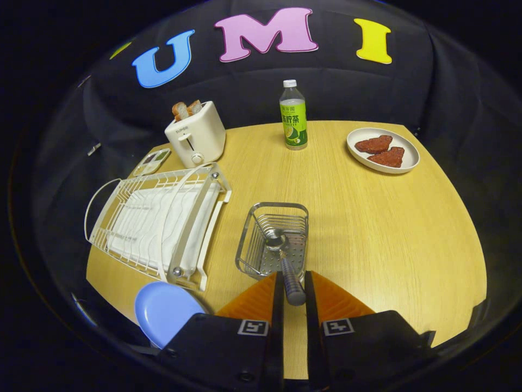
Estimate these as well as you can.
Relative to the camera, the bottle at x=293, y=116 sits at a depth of 373 millimetres.
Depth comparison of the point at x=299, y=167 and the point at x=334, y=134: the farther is the point at x=334, y=134.
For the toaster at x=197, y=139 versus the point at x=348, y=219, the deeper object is the toaster at x=197, y=139.
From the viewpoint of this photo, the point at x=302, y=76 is 483 millimetres away.
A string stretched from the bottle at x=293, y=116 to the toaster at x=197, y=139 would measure 244 millimetres.
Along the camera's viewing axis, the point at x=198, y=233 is 312 millimetres out.
